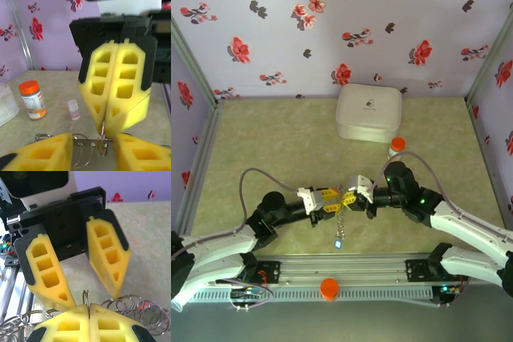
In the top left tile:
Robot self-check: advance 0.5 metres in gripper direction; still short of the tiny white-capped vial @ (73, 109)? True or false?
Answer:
false
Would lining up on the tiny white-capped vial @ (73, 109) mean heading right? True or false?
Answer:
false
